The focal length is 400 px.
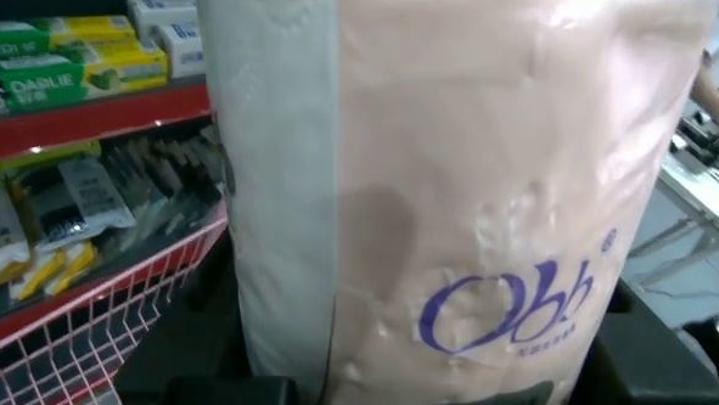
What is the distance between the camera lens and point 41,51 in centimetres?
43.2

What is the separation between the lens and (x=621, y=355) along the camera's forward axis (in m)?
0.073

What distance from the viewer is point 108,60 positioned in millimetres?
453

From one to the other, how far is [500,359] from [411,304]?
0.064 ft

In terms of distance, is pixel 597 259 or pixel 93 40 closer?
pixel 597 259

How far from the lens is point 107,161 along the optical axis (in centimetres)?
81.5

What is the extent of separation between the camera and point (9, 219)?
68.0cm

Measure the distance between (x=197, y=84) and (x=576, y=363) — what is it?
0.562m

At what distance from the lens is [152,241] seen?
0.794m

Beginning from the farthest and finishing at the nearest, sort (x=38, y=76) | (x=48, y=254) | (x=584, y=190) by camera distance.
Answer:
1. (x=48, y=254)
2. (x=38, y=76)
3. (x=584, y=190)

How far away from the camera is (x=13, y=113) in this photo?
1.389 ft

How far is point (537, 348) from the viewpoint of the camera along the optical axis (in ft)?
0.221

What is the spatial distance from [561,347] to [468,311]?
0.81 inches

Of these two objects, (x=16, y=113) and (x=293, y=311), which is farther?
(x=16, y=113)

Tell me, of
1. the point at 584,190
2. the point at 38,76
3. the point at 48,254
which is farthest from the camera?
the point at 48,254

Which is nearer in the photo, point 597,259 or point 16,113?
point 597,259

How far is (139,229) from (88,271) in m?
0.110

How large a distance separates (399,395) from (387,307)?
0.063ft

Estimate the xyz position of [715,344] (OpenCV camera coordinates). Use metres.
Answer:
(1.355, 0.541, 1.522)

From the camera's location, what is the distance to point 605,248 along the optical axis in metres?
0.064

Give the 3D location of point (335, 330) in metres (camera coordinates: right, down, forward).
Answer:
(-0.004, 0.021, 0.065)

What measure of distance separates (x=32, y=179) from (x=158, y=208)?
0.212m

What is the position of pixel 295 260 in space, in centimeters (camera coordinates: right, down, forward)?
(-1.0, 0.9, 6.3)
